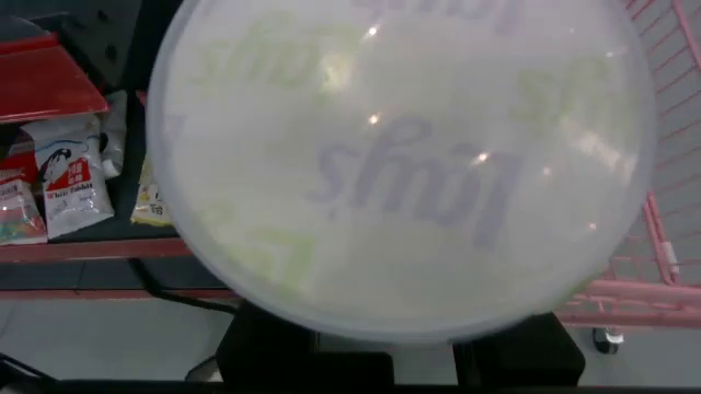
Of the spot at pixel column 16, row 159 and the spot at pixel column 175, row 354, the one farther from the camera is the spot at pixel column 175, row 354.
The range from the camera to the spot at pixel column 152, row 231 is 61 cm.
The range offset of the spot at pixel column 43, row 333 beyond the spot at pixel column 81, row 127 is 49 cm.
From the lens, the spot at pixel column 176, row 303 is about 108 cm away.
Measured in 3D, the distance from the spot at pixel column 176, row 303 to the spot at pixel column 16, row 159 is 57 cm.
